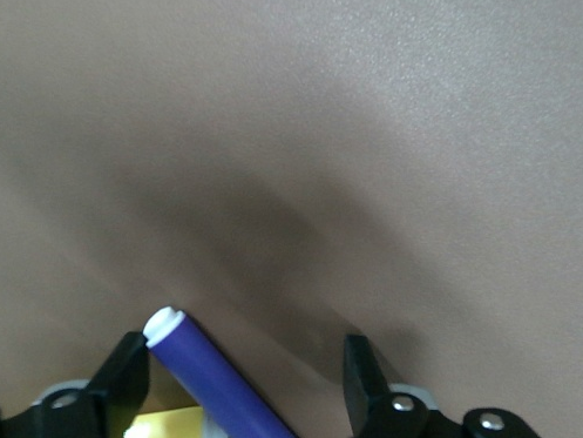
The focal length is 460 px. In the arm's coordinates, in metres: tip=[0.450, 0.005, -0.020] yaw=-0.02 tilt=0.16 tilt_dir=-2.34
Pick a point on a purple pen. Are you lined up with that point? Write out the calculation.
Purple pen: pixel (229, 390)
Where the gripper would land: (244, 354)
Error right in the image ~ -0.002 m
Error up in the image ~ -0.001 m
Image right, in the arm's axes = (cos(yaw), sin(yaw)) = (cos(-0.02), sin(-0.02)) = (1.000, -0.020)
Image up, in the arm's axes = (-sin(yaw), cos(yaw)) = (0.020, 1.000)
Move = error right * image right + error up * image up = -0.002 * (1.000, -0.020) + (-0.001) * (0.020, 1.000) = (-0.002, -0.001) m
Goal = tip + move = (0.450, 0.005) + (-0.002, -0.001) = (0.448, 0.004) m
Length of the move = sqrt((-0.002)**2 + (-0.001)**2) = 0.002 m
Lined up (within 0.02 m)? 0.002 < 0.02, so yes
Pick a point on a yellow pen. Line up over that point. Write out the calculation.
Yellow pen: pixel (158, 430)
Where the gripper would land: (244, 354)
Error right in the image ~ -0.027 m
Error up in the image ~ -0.018 m
Image right, in the arm's axes = (cos(yaw), sin(yaw)) = (cos(-0.02), sin(-0.02)) = (1.000, -0.020)
Image up, in the arm's axes = (-sin(yaw), cos(yaw)) = (0.020, 1.000)
Move = error right * image right + error up * image up = -0.027 * (1.000, -0.020) + (-0.018) * (0.020, 1.000) = (-0.027, -0.017) m
Goal = tip + move = (0.450, 0.005) + (-0.027, -0.017) = (0.423, -0.012) m
Length of the move = sqrt((-0.027)**2 + (-0.017)**2) = 0.032 m
Lined up to begin with (within 0.02 m)? 0.032 >= 0.02, so no
